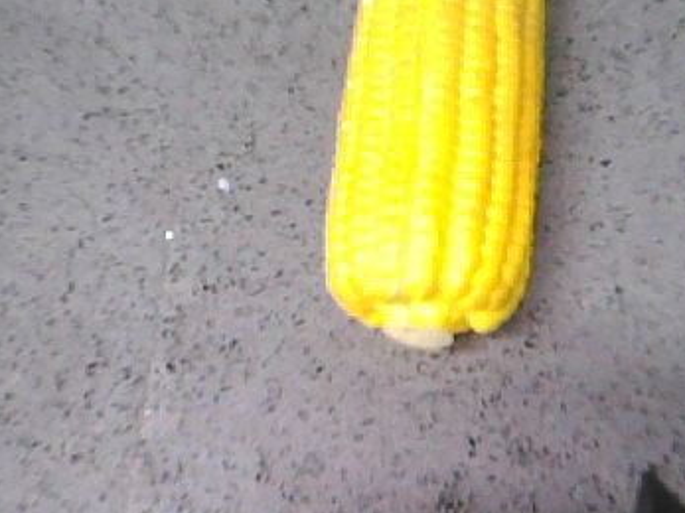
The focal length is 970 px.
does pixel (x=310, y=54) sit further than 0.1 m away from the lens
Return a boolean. True
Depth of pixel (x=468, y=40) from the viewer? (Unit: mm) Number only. 240
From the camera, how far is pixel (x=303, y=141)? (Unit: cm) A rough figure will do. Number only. 29
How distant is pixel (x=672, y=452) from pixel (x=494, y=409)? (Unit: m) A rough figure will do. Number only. 0.04
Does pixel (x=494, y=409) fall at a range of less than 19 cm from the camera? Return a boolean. False
